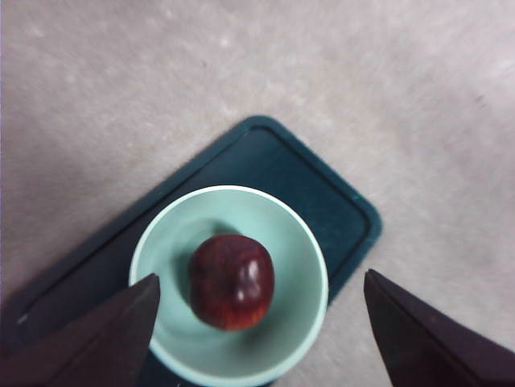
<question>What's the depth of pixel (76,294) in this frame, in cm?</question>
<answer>25.0cm, roughly.</answer>
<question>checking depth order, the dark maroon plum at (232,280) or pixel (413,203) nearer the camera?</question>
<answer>The dark maroon plum at (232,280), I think.</answer>
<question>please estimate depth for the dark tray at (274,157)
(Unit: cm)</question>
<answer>Looks like 33.5cm.</answer>
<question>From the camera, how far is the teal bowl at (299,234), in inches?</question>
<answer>Looks like 10.1in.</answer>
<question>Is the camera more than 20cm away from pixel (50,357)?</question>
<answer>no</answer>
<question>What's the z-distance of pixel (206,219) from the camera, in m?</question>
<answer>It's roughly 0.274m from the lens.</answer>
